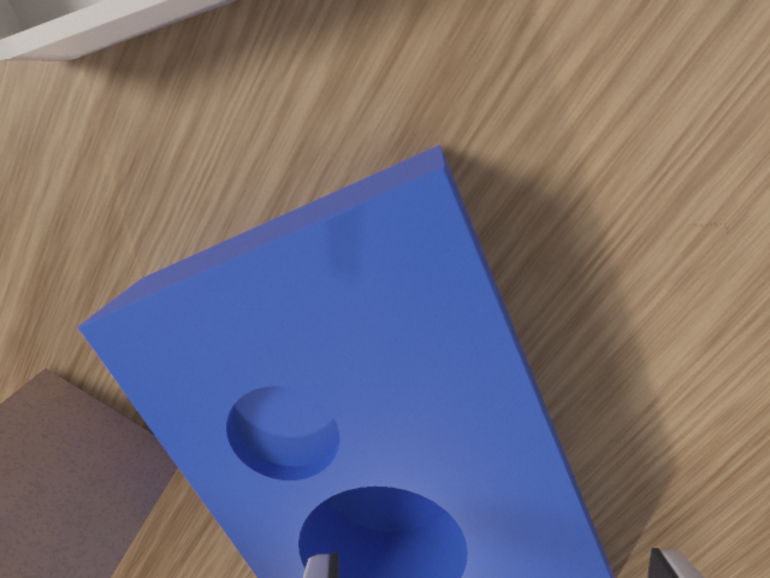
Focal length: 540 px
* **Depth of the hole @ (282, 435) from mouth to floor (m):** 0.006
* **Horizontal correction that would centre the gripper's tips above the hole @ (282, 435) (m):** 0.056
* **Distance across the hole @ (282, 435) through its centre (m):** 0.031
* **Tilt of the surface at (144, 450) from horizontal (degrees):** 90
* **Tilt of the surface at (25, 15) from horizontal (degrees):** 0
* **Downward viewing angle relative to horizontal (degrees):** 67
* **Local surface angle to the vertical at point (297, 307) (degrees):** 90
